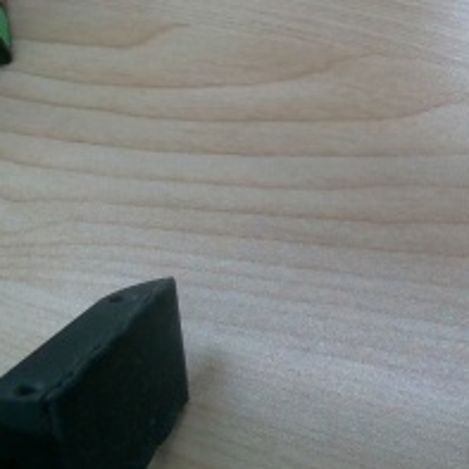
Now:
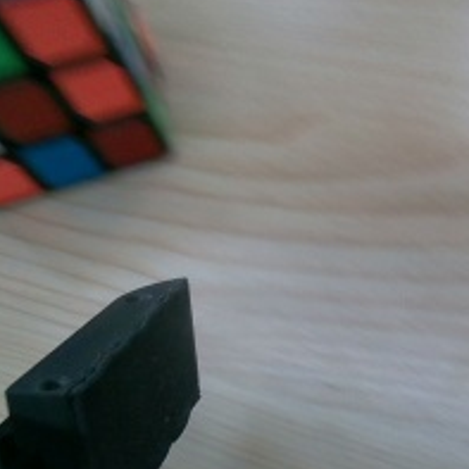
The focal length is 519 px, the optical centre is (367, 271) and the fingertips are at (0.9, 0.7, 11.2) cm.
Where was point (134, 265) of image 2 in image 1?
out of view
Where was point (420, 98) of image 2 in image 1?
[289, 5]
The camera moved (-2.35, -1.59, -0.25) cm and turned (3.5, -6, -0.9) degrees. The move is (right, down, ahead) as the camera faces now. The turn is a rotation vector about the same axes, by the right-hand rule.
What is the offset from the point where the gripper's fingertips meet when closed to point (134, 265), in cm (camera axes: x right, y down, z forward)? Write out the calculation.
Same point in image 1: out of view, so can't triangulate
Depth ≈ 14.2 cm
Right of the camera = (x − centre x) × depth / focal length = (134 − 367) × 14.2 / 519 = -6.4 cm
Down from the camera = (y − centre y) × depth / focal length = (265 − 271) × 14.2 / 519 = -0.2 cm
Offset = (right, down, depth) − fingertips = (-6.4, -0.2, 14.2) − (0.9, 0.7, 11.2) = (-7.3, -0.9, 3.0) cm
Between the fingers? no
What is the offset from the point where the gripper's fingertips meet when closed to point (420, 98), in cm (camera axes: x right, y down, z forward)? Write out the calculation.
Same point in image 1: (289, 5)
Lens distortion: small
Without the rotation = (289, 5) rotated by (-3.5, 6, 0.9) degrees = (349, 45)
Parallax in x = 349 − 420 = -71 px
Pixels from centre = 349 − 367 = -18 px
Depth = (focal length × move right − pixels from centre × move ahead) / parallax = (519 × (-2.35) − (-18) × (-0.25)) / (-71) = (-1219.65 − 4.5) / (-71) = -1224.15 / (-71) = 17.2 cm
Right of the camera = (x − centre x) × depth / focal length = (420 − 367) × 17.2 / 519 = 1.8 cm
Down from the camera = (y − centre y) × depth / focal length = (98 − 271) × 17.2 / 519 = -5.7 cm
Offset = (right, down, depth) − fingertips = (1.8, -5.7, 17.2) − (0.9, 0.7, 11.2) = (0.9, -6.4, 6.0) cm
Between the fingers? no
